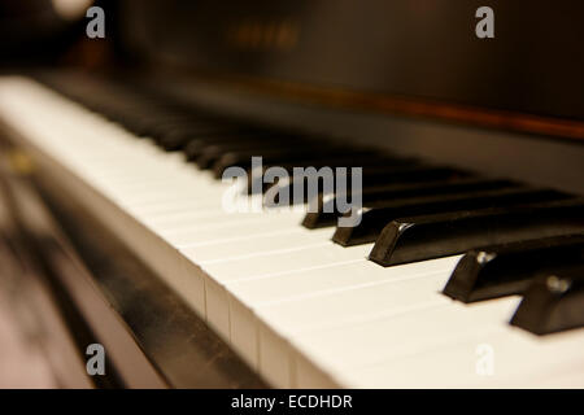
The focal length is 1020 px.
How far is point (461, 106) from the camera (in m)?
0.393
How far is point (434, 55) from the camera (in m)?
0.405
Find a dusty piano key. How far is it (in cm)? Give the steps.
Location: (434, 205)
Endpoints: (338, 228), (566, 195)
Span in pixels = sqrt((566 - 338)**2 + (228 - 195)**2) = 230 px
Physical span ~ 7.5 cm
Depth = focal length * physical span / span in pixels = 1020 * 7.5 / 230 = 33.3 cm
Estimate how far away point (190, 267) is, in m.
0.313
